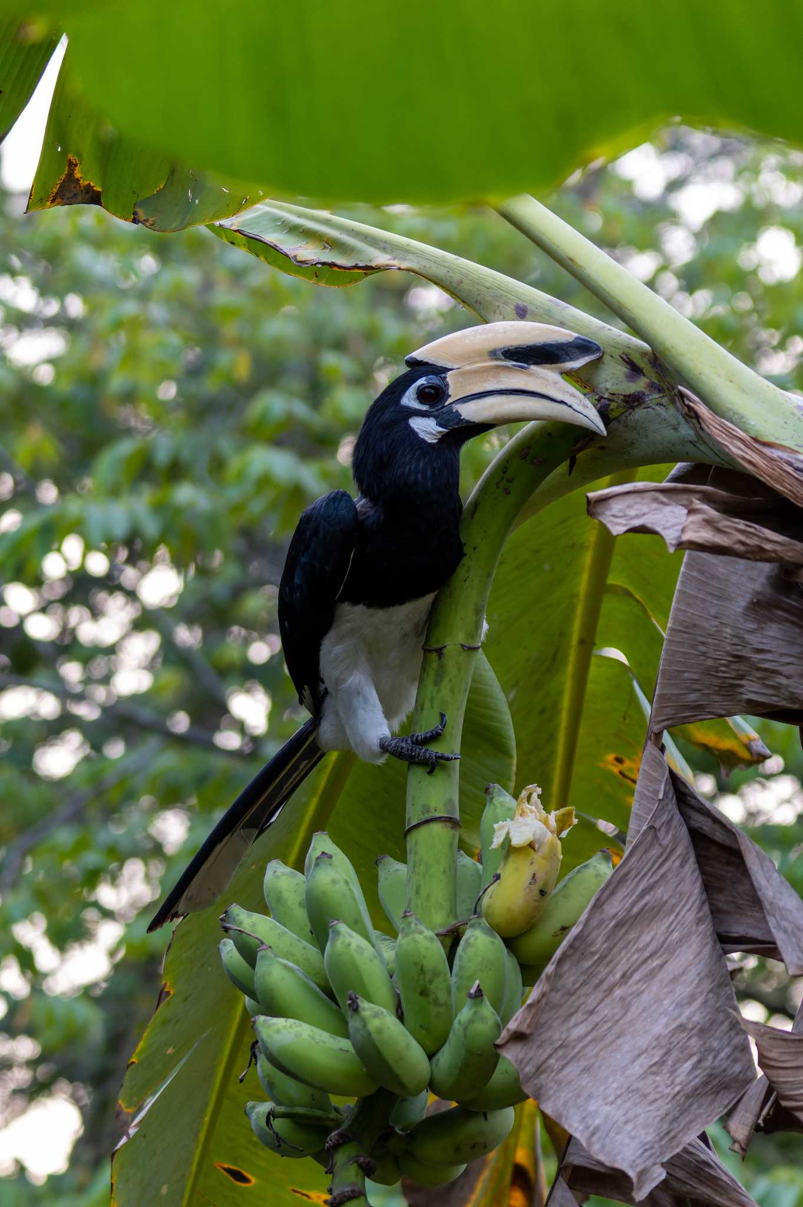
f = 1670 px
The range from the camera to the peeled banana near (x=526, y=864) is 4ft.
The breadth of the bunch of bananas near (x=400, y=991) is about 1ft.
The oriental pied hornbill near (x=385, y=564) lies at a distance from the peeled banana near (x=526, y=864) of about 1ft.
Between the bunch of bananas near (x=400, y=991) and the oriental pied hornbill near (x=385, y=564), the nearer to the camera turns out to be the bunch of bananas.
